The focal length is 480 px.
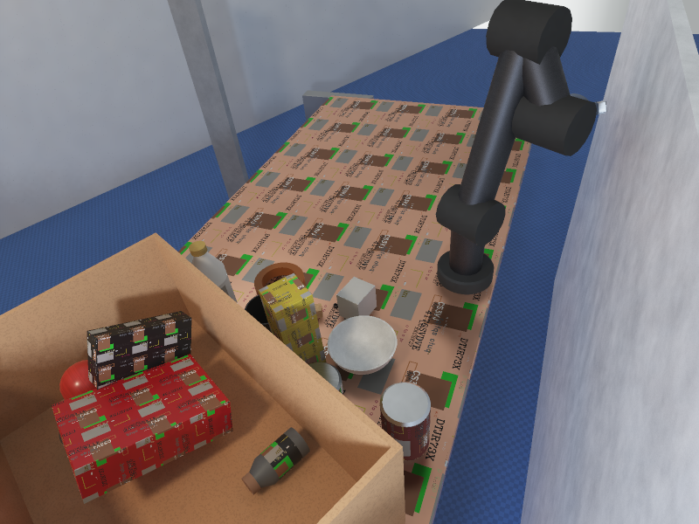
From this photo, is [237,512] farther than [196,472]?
No

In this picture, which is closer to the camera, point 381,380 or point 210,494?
point 210,494

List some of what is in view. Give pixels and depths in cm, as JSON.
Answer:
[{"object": "box", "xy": [140, 424], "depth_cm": 68.6}, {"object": "bowl", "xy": [362, 344], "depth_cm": 91.5}, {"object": "can", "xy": [407, 417], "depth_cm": 67.8}]

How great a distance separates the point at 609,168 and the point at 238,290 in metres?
0.836

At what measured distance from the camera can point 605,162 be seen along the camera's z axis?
1104 mm

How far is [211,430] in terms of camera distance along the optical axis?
0.730 meters

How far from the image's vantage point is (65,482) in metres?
0.766

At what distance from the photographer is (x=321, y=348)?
2.816ft

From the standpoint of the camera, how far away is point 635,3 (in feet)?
3.760

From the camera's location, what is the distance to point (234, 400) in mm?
850

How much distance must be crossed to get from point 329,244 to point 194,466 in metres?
0.575

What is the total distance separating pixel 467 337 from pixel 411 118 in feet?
3.093

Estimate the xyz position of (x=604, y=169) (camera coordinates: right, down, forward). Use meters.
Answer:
(0.580, -0.210, 1.090)

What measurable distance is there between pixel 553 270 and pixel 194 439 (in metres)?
1.740

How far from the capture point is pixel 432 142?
4.845 ft

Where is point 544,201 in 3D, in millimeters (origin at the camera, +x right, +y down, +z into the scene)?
(982, -305, 2408)

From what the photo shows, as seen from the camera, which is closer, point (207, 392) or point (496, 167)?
point (207, 392)

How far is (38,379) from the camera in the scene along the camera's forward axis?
0.835 meters
